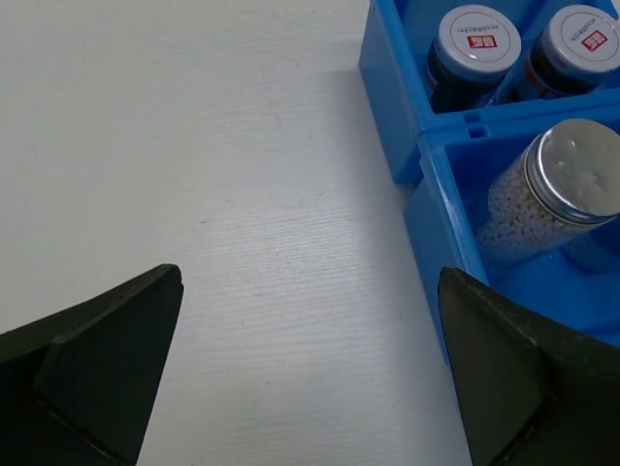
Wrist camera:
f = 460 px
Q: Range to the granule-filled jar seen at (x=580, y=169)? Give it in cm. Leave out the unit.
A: 23.6
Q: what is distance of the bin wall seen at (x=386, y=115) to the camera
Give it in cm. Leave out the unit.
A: 38.0
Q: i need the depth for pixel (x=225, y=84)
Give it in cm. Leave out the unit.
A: 41.4
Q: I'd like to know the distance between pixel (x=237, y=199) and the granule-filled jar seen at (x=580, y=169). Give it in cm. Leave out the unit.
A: 24.8
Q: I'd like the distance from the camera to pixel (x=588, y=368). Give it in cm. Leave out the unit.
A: 6.8
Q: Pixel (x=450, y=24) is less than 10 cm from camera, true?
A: No
